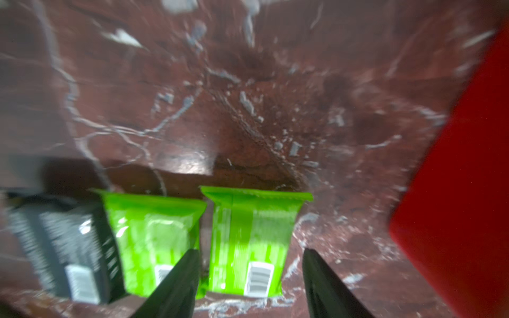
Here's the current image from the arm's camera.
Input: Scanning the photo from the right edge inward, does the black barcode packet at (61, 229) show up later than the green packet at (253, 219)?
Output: yes
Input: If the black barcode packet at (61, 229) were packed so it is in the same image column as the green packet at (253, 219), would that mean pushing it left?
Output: no
